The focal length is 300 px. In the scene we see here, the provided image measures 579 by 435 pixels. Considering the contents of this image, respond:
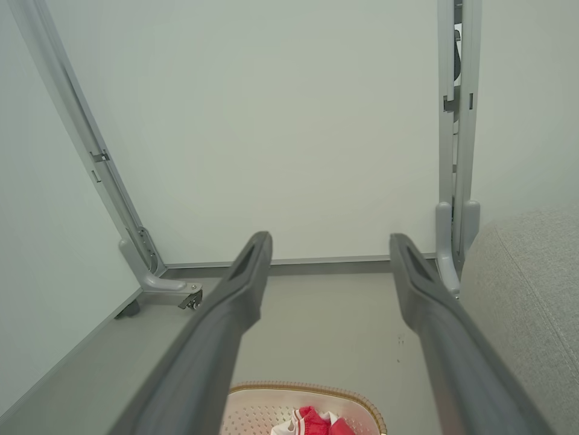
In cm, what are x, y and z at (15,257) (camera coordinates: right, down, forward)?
(-60.5, 8.9, 68.9)

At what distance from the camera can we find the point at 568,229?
35.2 cm

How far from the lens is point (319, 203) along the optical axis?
2.744ft

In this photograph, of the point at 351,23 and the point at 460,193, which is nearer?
the point at 351,23

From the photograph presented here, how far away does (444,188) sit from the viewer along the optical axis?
28.41 inches

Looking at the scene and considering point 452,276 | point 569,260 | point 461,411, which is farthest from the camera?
point 452,276

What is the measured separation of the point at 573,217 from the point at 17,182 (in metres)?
1.058

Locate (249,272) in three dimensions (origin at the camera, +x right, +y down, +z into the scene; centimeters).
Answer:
(-1.2, 1.7, 9.2)

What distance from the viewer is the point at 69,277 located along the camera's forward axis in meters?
0.791

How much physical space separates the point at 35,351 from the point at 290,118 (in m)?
0.814

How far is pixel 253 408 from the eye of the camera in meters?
0.506

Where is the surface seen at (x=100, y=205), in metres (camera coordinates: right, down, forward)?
(-0.531, -0.035, 0.878)

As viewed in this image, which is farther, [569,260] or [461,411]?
[569,260]

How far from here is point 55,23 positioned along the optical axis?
79.4 cm

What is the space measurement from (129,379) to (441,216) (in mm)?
902

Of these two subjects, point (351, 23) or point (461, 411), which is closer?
point (461, 411)

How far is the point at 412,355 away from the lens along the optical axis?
622 millimetres

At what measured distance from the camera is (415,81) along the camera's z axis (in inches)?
25.19

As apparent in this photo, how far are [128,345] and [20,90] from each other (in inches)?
27.65

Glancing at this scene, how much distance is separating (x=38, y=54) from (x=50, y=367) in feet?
2.465

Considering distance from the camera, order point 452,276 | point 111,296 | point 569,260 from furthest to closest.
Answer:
point 111,296 → point 452,276 → point 569,260

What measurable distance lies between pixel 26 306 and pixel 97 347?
281 mm

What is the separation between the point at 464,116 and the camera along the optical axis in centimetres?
64.0
